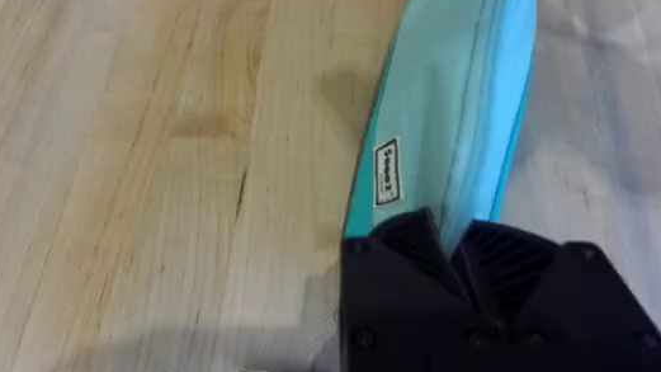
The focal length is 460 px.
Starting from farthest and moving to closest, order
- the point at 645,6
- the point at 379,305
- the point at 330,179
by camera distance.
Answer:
the point at 645,6 → the point at 330,179 → the point at 379,305

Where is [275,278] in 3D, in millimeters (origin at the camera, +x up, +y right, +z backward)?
(-49, -29, -247)

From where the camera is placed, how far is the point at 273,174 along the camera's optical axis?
10.68 inches

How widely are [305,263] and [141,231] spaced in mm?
90

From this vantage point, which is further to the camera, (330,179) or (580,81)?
(580,81)

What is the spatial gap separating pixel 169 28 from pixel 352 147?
0.482ft

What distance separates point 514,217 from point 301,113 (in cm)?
14.4

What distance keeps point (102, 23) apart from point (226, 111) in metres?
0.106

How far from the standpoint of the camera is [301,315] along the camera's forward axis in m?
0.240

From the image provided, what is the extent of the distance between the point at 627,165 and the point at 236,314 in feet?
0.857

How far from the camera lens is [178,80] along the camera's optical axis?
0.291 metres

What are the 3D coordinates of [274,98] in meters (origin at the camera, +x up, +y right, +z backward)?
(0.055, -0.035, -0.292)

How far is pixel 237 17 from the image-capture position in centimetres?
31.6

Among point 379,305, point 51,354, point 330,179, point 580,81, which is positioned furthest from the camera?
point 580,81

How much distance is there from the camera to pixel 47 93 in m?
0.278

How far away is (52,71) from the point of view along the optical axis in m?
0.284

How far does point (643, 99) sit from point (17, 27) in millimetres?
424

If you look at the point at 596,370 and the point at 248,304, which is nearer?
the point at 596,370

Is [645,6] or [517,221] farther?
[645,6]

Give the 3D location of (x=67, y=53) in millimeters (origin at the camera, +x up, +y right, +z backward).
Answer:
(83, -165, -290)

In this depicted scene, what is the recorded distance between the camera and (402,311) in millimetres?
110

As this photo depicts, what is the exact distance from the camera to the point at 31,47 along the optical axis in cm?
29.0

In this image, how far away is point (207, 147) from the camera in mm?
274
